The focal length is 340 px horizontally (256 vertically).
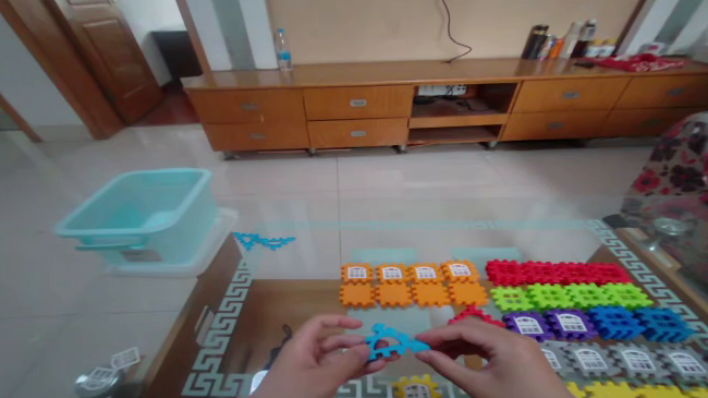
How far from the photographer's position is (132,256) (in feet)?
1.75

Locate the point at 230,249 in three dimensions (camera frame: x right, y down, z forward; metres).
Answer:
(-0.275, 0.151, 0.734)

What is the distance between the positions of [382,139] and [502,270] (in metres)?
1.46

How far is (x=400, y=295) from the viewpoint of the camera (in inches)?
19.31

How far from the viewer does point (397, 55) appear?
1.93 m

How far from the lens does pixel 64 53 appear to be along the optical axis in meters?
1.95

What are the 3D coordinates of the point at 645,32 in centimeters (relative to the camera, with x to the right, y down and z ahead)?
(140.1, -103.1, 183.3)

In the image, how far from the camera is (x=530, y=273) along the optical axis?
1.694 ft

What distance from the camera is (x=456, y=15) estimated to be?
6.080 ft

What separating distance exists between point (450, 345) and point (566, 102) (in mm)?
1847

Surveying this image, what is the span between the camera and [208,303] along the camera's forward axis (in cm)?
64.8

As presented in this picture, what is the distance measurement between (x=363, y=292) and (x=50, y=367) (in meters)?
1.05

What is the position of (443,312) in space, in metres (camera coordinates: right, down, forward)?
(0.132, 0.219, 0.466)

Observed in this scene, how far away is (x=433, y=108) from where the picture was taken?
1.94 m

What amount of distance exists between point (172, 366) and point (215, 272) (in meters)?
0.24

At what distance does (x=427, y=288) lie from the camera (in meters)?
0.50
